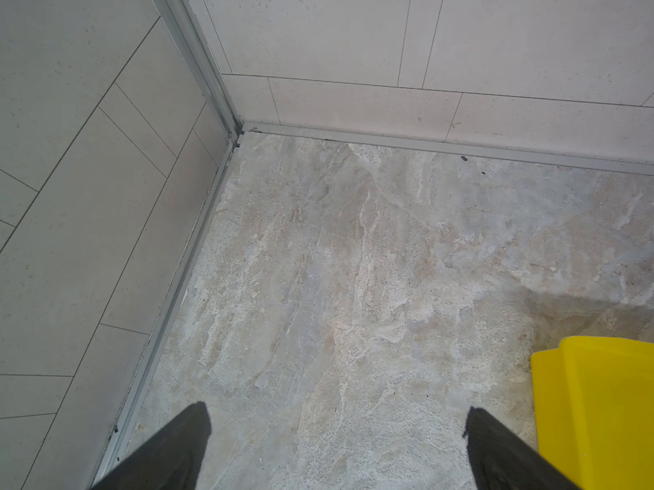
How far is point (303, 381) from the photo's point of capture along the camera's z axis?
0.335m

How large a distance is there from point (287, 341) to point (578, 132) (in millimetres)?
514

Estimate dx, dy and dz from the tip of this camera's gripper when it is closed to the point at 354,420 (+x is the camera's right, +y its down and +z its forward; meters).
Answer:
(0.029, 0.138, 0.222)

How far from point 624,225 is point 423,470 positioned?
41.3 centimetres

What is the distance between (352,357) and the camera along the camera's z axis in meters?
0.340

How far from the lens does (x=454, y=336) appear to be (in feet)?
1.104

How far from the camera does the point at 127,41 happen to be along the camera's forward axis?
1.121 ft

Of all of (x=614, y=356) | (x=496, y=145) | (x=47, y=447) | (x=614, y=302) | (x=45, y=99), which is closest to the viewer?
(x=614, y=356)

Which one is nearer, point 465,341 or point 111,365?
point 465,341

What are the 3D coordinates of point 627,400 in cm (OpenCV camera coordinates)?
(34.4, 16.6, 29.1)

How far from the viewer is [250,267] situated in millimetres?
401

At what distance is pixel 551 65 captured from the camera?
1.126 feet

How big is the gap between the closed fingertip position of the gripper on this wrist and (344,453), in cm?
26.9

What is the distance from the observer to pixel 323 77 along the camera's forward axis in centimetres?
43.0

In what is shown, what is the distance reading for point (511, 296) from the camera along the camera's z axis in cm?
34.8

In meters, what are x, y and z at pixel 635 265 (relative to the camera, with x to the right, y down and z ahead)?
(0.413, 0.025, 0.347)

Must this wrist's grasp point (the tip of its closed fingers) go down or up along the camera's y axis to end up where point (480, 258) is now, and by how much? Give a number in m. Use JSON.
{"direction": "up", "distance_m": 0.036}

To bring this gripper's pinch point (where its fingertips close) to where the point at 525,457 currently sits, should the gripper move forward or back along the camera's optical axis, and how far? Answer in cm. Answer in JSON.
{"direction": "back", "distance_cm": 2.5}

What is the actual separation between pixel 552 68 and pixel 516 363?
1.150 feet

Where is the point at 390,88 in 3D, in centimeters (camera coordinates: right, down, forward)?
(9.6, -21.9, 41.8)

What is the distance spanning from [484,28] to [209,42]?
14.89 inches

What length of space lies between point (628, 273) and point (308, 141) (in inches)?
19.43

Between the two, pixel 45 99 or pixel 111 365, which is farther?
pixel 111 365

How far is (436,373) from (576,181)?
34.9 centimetres

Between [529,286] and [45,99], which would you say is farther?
[529,286]

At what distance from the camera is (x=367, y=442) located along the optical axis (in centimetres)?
30.4

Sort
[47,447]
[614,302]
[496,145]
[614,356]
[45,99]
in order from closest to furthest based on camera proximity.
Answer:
[614,356]
[45,99]
[47,447]
[614,302]
[496,145]
